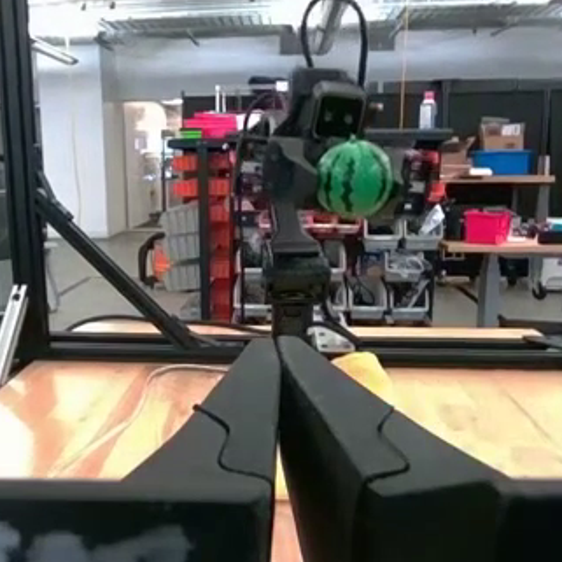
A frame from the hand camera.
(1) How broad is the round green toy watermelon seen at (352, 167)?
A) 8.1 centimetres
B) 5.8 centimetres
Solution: B)
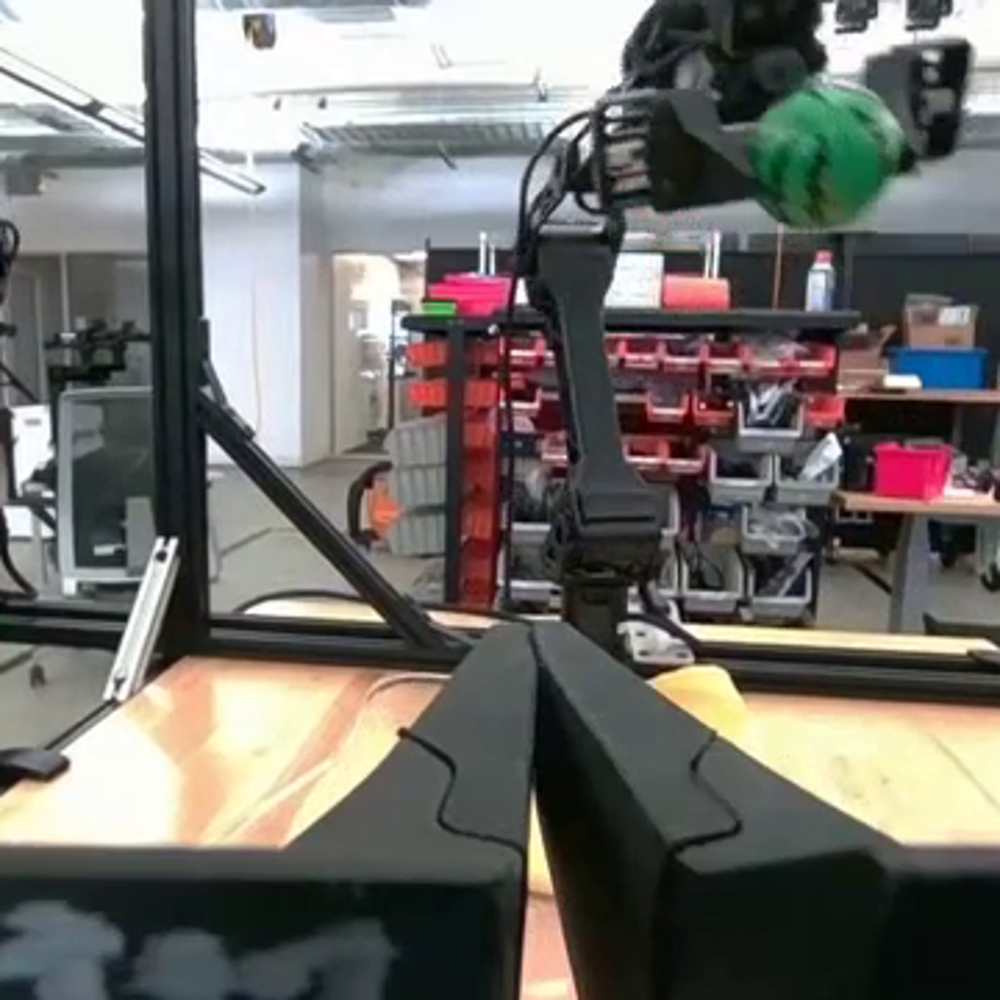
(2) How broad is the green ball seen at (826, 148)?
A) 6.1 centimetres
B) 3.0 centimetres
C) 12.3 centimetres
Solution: A)
